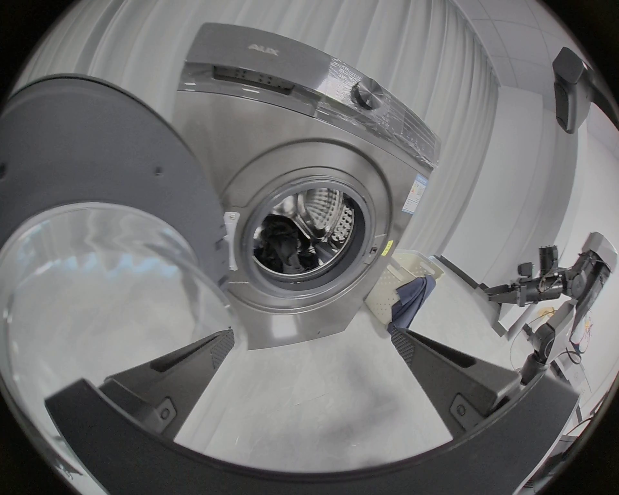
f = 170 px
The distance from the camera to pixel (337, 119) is 240 millimeters.
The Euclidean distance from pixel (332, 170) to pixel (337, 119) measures 95 millimeters.
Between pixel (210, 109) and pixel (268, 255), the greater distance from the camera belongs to pixel (268, 255).
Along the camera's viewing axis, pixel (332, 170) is 304 millimeters out.
